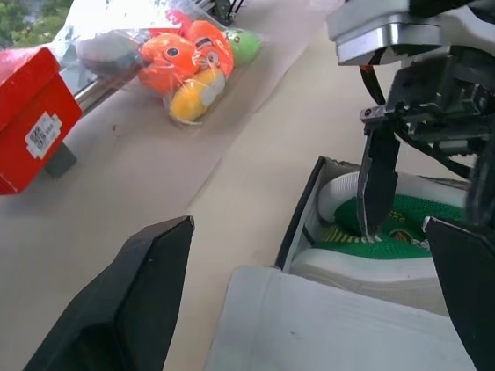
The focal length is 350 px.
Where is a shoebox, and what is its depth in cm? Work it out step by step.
Position in the image: (40, 110)
Edges: (40, 48), (40, 169)
Span in pixels = 169 - 48 = 121 px
Real span ≈ 12.5 cm
Distance = focal length × real span / span in pixels = 350 × 12.5 / 121 = 36.2 cm
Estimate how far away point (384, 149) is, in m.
0.232
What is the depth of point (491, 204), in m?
0.154
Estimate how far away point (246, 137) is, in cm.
42.5
